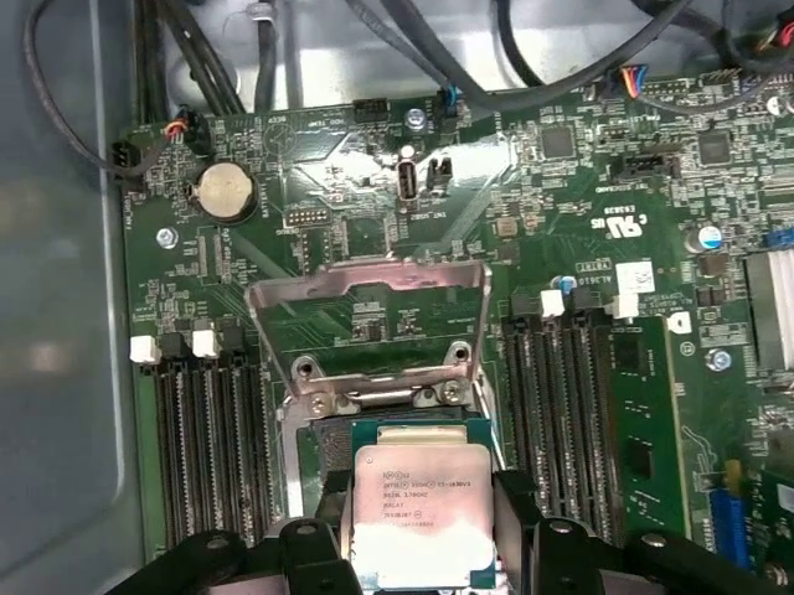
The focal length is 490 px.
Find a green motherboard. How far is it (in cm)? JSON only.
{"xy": [638, 405], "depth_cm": 15.5}
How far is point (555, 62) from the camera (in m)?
0.197
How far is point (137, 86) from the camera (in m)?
0.196
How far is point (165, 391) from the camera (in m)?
0.172
